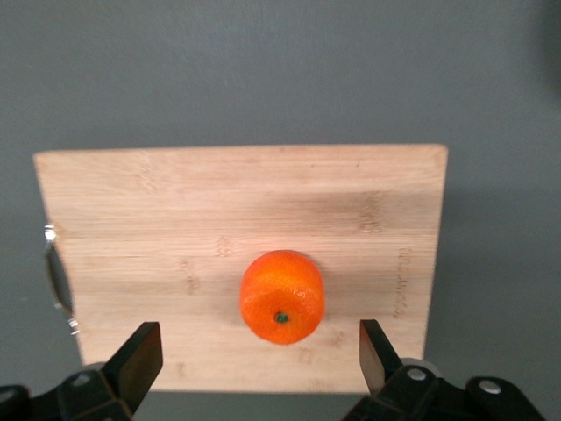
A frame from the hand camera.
Find the depth of the orange. Tell me briefly.
Answer:
The range from the camera to the orange is 24.6 centimetres.
What's the actual width across the orange? Tell me briefly.
Answer:
Measured across, the orange comes to 6.4 centimetres.
